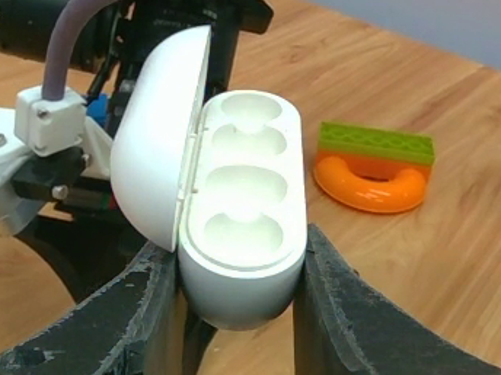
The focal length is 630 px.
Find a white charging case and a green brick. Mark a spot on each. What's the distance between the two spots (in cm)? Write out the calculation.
White charging case: pixel (208, 163), depth ≈ 12.1 cm
Green brick: pixel (347, 138), depth ≈ 52.4 cm
Difference in the image plane ≈ 9.2 cm
Depth difference = 52.4 - 12.1 = 40.3 cm
Straight-line distance = sqrt(difference in the image plane^2 + depth difference^2) = sqrt(9.2^2 + 40.3^2) = 41.3 cm
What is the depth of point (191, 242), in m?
0.110
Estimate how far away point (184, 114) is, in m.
0.117
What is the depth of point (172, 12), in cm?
30.3
